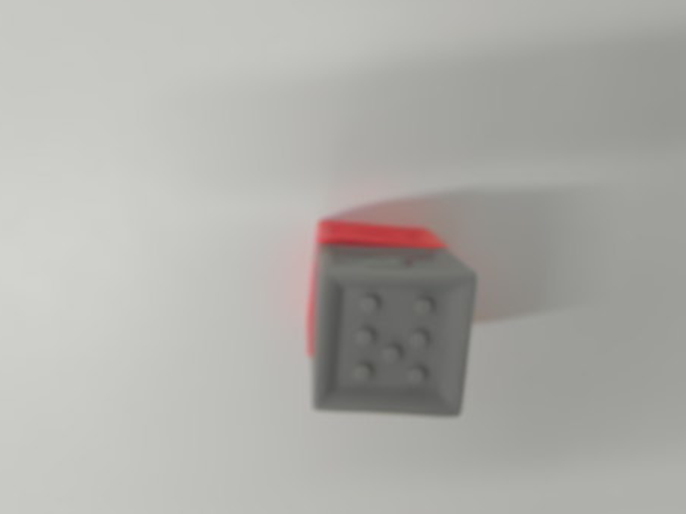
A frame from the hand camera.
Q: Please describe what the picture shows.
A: The picture shows a grey block with small raised bumps on its face, positioned over a red object on a pale surface with soft shadows.
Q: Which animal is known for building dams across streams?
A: The beaver
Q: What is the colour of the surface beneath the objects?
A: The surface is a pale greyish white.
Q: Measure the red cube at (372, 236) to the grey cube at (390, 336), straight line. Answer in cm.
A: 7.7 cm
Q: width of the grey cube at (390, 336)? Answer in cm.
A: 5.6 cm
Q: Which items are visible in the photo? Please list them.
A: A grey block, a red object
